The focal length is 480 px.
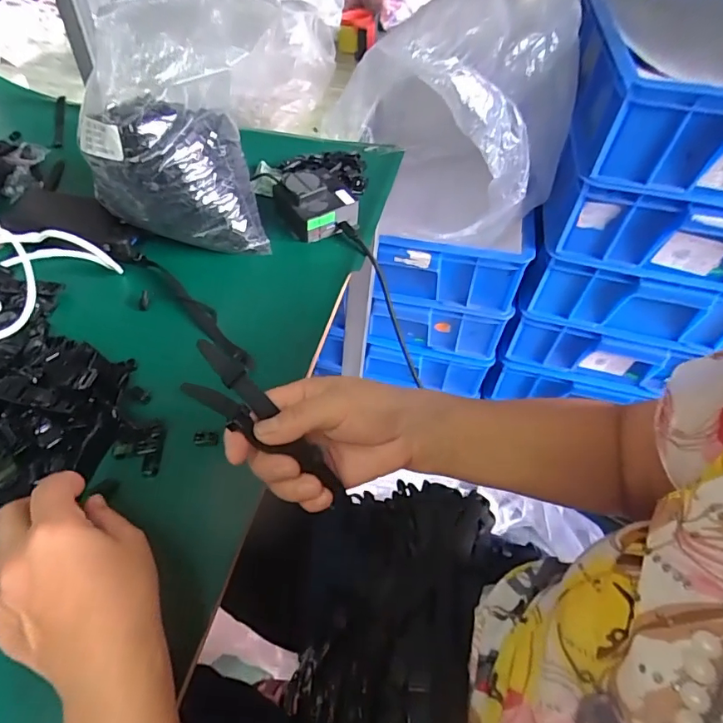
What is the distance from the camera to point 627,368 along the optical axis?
0.989m

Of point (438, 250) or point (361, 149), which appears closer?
point (361, 149)

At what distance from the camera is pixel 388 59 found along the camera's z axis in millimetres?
646

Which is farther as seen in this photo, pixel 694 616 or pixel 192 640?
pixel 192 640

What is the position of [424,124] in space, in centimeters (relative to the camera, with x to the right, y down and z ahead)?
(14.1, -55.5, 109.6)

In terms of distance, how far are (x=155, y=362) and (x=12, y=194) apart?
1.173 ft

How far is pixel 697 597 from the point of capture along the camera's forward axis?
0.763ft

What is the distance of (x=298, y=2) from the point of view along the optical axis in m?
0.875

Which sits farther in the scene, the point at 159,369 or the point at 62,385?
the point at 159,369

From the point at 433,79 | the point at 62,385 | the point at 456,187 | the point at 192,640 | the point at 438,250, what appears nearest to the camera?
the point at 192,640

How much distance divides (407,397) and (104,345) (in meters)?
0.281

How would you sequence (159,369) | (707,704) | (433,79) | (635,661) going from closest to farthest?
(707,704)
(635,661)
(159,369)
(433,79)

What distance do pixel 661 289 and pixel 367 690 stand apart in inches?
28.86

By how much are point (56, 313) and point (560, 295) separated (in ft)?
2.525

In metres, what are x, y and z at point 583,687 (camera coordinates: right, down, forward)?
(0.108, 0.160, 0.272)

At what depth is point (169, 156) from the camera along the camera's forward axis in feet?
1.334

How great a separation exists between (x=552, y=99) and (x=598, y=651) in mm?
776

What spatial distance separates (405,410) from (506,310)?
2.138 ft

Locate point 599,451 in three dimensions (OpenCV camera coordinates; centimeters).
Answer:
(16.6, 6.1, 37.3)

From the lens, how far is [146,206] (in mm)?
433

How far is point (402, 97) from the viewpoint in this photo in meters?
0.974

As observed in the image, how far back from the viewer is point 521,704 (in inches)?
12.13

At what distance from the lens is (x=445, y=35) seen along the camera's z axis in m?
0.870
